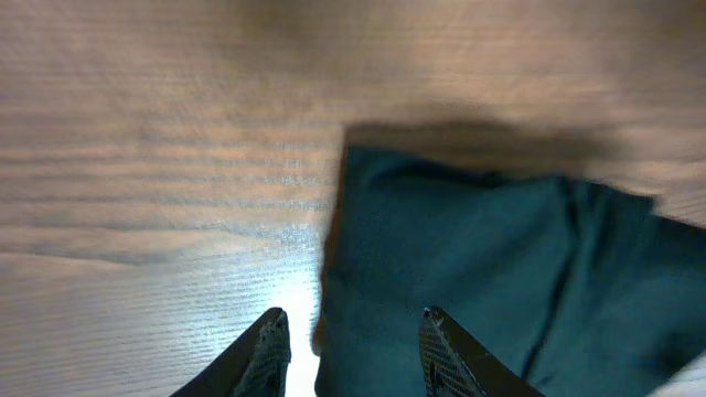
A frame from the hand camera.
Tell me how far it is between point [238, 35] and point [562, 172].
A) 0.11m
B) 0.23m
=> B) 0.23m
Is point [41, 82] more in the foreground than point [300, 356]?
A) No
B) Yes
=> B) Yes
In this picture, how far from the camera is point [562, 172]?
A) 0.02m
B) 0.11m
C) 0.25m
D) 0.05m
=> C) 0.25m
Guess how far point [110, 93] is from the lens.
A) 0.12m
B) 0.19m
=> B) 0.19m
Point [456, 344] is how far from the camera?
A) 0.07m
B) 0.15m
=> A) 0.07m
